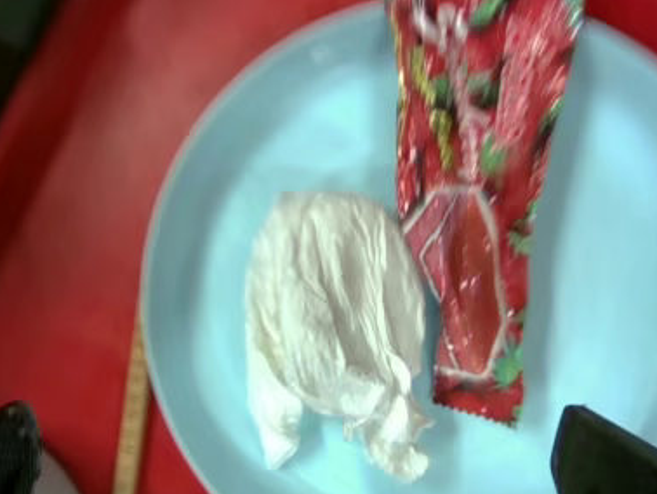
Question: If a detector's box for the white tissue landed squarely on the red wrapper, is the box displaced to the left or right of where it belongs?
1. right
2. left
Answer: 1

Question: Which sits closer to the frame's left border: the white tissue or the red wrapper?
1. the white tissue
2. the red wrapper
Answer: 1

Question: With col = 1 - int(2 * x / width), which index would the round pale blue plate at x=654, y=336 get, column 0 or column 1?
1. column 1
2. column 0
Answer: 2

